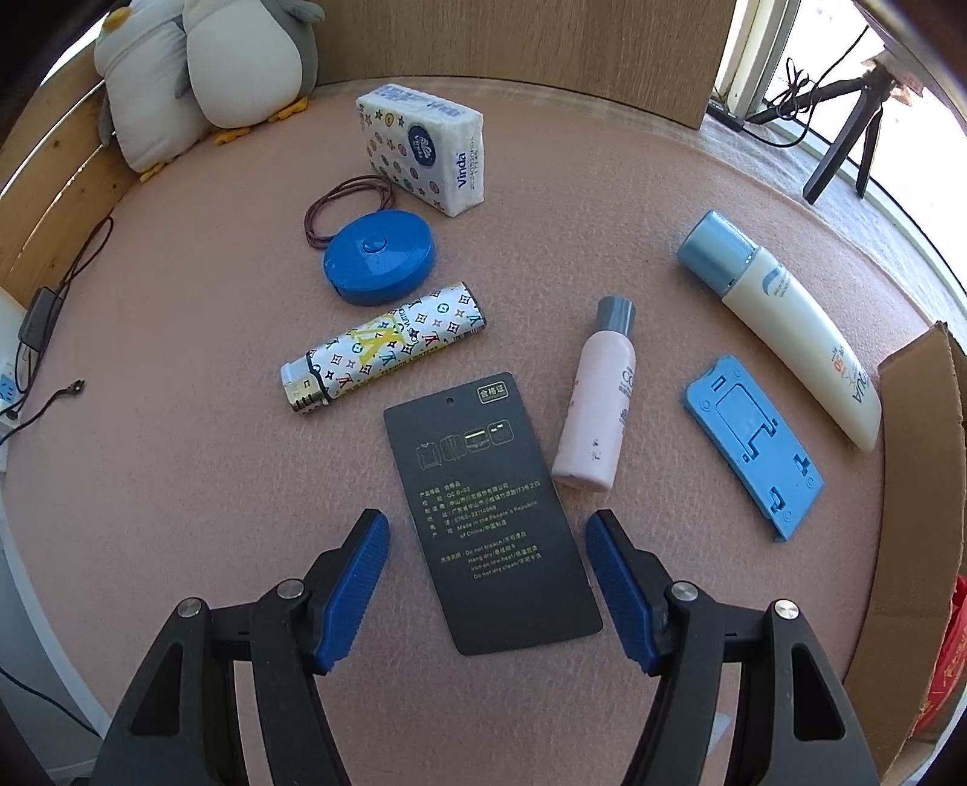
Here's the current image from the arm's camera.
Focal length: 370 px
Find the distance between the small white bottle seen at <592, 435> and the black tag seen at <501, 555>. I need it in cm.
My estimate is 4.9 cm.
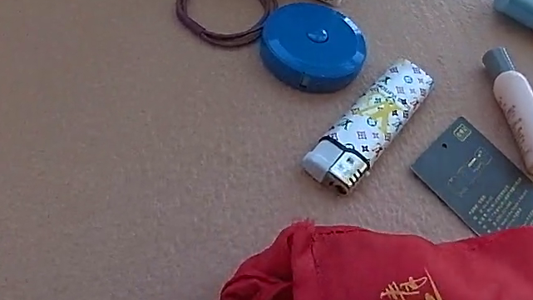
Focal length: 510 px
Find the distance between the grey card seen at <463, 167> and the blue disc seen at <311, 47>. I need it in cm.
My estimate is 8.8 cm.
